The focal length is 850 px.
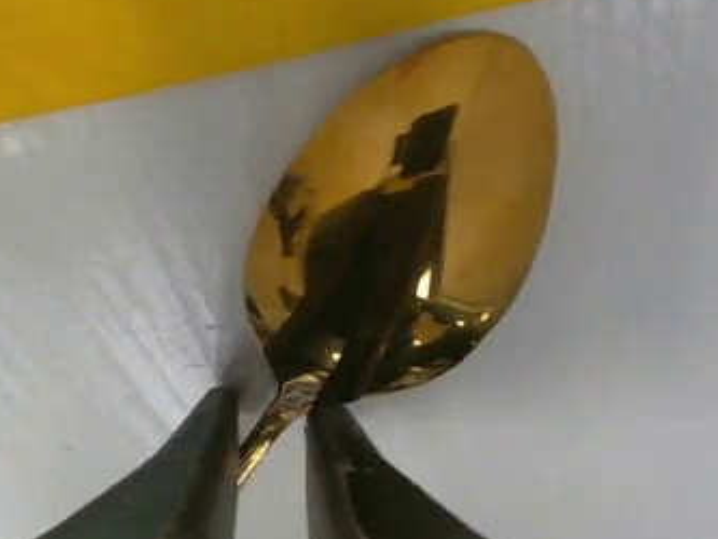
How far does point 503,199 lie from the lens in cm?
10.8

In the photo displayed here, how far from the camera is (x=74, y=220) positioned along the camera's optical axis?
0.382 feet

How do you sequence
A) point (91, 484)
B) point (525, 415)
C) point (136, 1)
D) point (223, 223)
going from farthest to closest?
point (91, 484)
point (525, 415)
point (223, 223)
point (136, 1)

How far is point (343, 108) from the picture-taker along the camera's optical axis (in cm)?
10.1

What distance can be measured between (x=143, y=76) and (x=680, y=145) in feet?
0.214

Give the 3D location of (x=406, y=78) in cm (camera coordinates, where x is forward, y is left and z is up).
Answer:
(9.8, -0.5, 2.2)

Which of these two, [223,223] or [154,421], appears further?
[154,421]

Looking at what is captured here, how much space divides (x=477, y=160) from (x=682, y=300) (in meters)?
0.042

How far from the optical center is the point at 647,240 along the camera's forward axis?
11.6 cm

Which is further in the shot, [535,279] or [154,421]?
[154,421]

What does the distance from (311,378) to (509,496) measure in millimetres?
57

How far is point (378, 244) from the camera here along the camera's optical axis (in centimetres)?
11.2

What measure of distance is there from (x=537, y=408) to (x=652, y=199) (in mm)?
46

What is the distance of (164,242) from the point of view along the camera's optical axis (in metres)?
0.119

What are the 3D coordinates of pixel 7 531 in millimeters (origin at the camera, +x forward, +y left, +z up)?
(184, 79, -59)

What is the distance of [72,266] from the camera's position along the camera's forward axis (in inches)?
4.83

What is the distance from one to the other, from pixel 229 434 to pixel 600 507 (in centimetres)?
8.2

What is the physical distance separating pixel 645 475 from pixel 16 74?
0.412ft

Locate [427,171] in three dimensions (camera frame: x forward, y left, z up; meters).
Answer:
(0.105, -0.008, 0.012)

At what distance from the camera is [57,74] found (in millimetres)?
99

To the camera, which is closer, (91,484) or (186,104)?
(186,104)

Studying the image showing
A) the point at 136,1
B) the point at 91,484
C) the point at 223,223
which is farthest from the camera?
the point at 91,484

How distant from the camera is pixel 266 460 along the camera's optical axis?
15.7 cm
